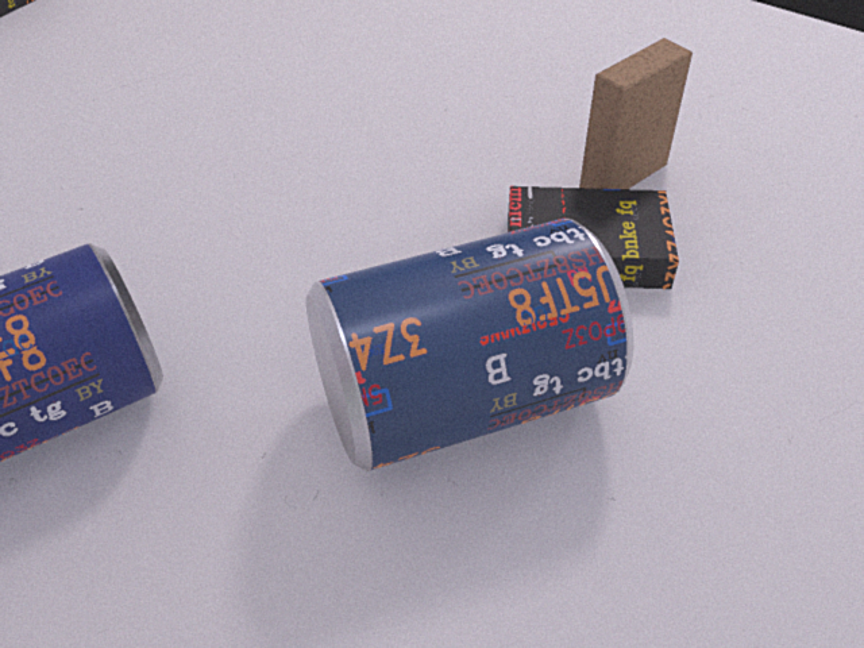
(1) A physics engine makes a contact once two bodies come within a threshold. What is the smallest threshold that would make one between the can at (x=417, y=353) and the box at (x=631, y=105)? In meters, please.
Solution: 0.083
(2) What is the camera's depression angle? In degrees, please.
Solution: 48
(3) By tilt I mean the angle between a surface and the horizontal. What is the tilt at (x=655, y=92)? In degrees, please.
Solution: 90
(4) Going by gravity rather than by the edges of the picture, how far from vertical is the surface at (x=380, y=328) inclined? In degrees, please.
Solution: 70
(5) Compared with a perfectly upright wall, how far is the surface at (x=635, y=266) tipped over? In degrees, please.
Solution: 1
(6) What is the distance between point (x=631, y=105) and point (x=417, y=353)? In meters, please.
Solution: 0.189
